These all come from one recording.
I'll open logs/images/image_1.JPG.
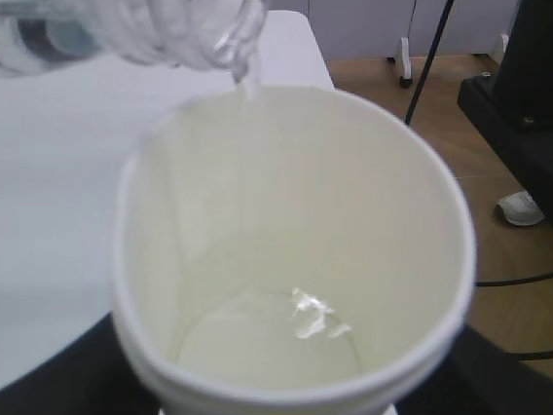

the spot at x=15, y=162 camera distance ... 37.5cm
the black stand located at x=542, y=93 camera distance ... 35.0cm
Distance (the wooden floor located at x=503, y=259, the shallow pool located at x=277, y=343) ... 139.3cm
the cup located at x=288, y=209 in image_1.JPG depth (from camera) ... 13.1cm
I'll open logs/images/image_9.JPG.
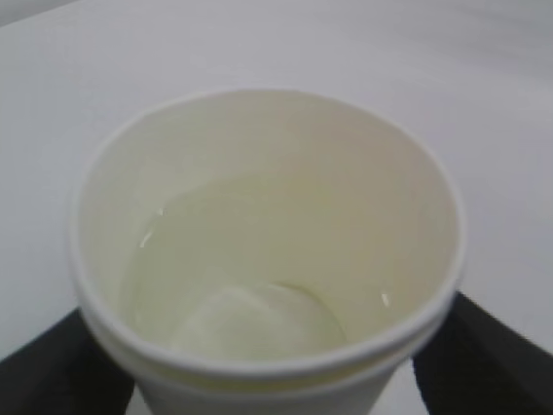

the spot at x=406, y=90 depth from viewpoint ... 30.6cm
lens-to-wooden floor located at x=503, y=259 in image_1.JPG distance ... 137.4cm
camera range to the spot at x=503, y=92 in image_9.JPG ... 30.8cm
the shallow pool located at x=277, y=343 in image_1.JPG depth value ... 14.0cm
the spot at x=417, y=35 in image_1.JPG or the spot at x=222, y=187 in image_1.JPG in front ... the spot at x=222, y=187 in image_1.JPG
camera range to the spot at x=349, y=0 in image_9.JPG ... 42.5cm
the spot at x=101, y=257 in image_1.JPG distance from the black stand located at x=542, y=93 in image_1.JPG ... 32.8cm
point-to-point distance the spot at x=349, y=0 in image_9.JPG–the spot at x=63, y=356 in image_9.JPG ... 41.5cm
